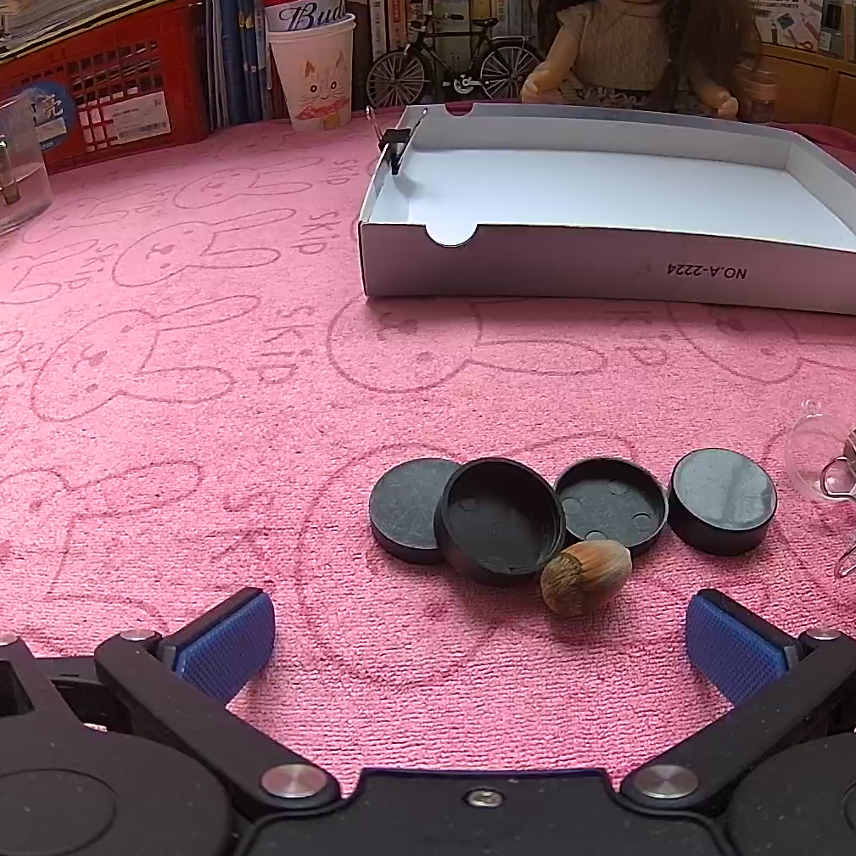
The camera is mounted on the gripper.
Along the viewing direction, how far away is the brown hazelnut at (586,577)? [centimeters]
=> Maybe 14.7 centimeters.
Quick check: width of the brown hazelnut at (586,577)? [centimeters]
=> Probably around 1.7 centimeters.
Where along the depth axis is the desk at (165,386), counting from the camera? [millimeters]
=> I'd say 225 millimeters.
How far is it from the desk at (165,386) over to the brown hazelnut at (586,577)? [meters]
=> My estimate is 0.176 meters.
